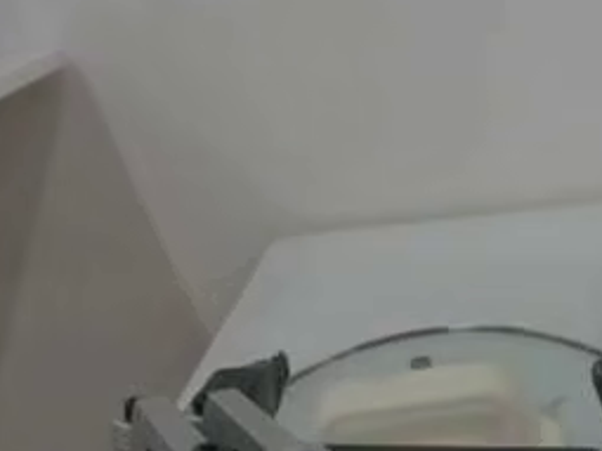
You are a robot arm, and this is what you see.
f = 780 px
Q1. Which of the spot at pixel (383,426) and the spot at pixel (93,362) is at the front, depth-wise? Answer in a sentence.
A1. The nearer one is the spot at pixel (383,426).

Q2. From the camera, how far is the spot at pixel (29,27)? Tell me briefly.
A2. Around 71.0 cm.

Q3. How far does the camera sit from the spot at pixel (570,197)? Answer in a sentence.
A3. The camera is 63.5 cm from the spot at pixel (570,197).

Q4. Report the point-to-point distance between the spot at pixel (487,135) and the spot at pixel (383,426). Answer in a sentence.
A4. They're about 32.9 cm apart.

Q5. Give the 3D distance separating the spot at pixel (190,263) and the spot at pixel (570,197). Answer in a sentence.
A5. It comes to 36.3 cm.

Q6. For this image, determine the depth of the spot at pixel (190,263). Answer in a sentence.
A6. The spot at pixel (190,263) sits about 77.0 cm away.

